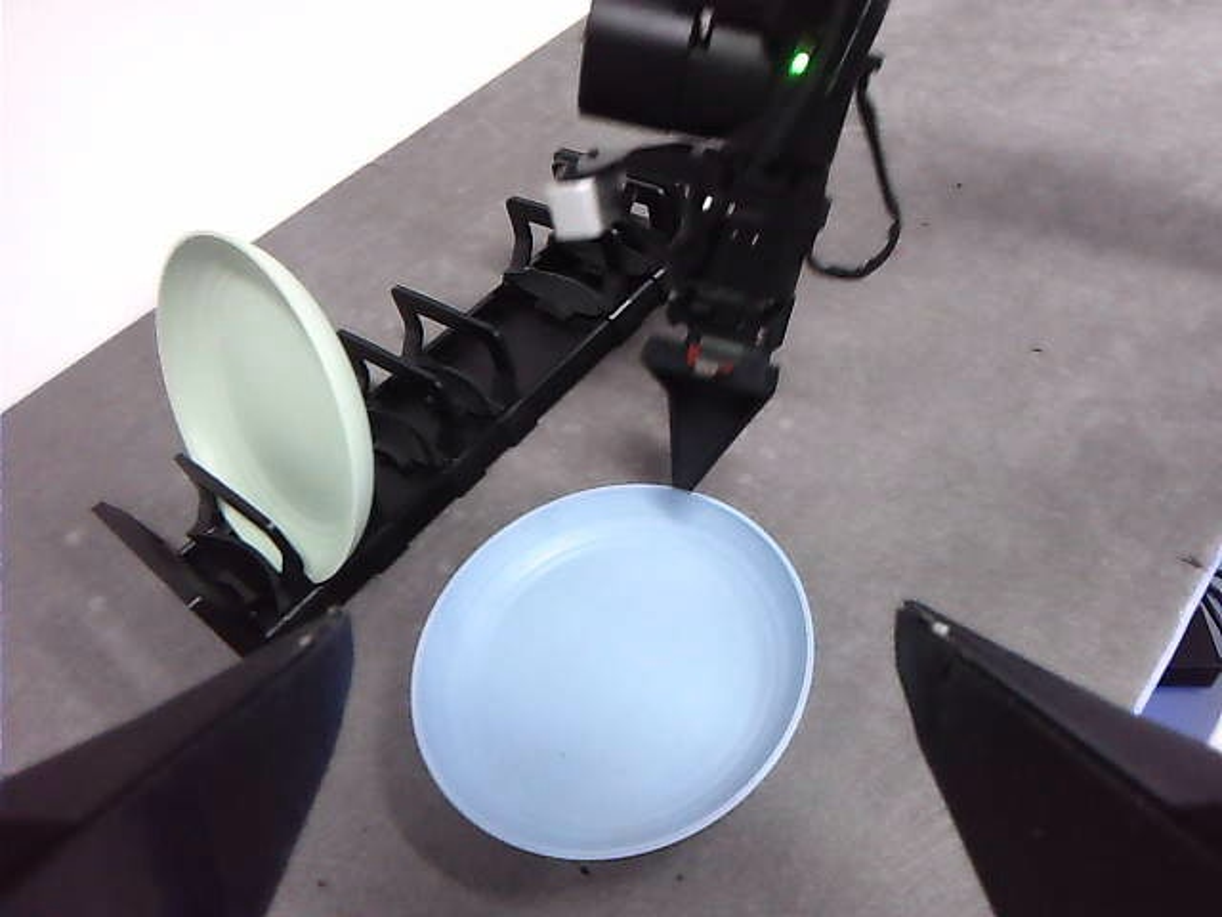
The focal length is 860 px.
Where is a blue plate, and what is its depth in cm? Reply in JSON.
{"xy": [613, 669], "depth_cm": 43.8}
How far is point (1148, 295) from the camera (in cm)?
53.4
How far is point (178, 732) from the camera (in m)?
0.09
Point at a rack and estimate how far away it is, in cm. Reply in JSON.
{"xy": [461, 396], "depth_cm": 55.4}
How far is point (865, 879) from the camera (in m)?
0.36
